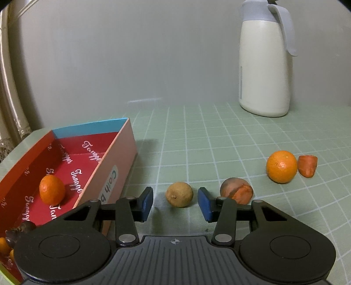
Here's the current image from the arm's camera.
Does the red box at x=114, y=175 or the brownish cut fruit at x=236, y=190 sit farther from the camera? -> The farther one is the red box.
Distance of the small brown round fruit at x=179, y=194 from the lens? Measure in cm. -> Around 14.9 centimeters.
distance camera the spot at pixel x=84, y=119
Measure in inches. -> Its depth is about 19.2 inches.
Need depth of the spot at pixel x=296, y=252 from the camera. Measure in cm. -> It's roughly 4.1 centimeters from the lens.
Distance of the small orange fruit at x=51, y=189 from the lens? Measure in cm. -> Close to 15.4 centimeters.
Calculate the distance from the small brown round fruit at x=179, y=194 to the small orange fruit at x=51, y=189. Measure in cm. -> I'd say 15.5 centimeters.
